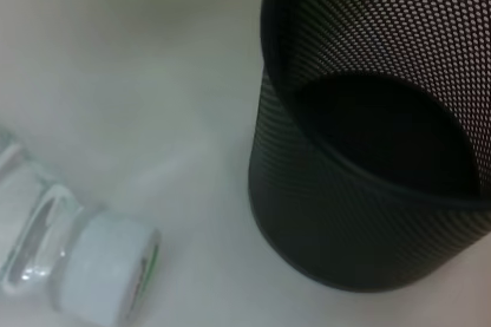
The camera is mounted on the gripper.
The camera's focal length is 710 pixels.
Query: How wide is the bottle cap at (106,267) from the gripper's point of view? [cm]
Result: about 2.3 cm
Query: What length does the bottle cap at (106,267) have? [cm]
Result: about 3.2 cm
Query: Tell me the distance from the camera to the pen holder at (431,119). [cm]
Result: about 25.7 cm
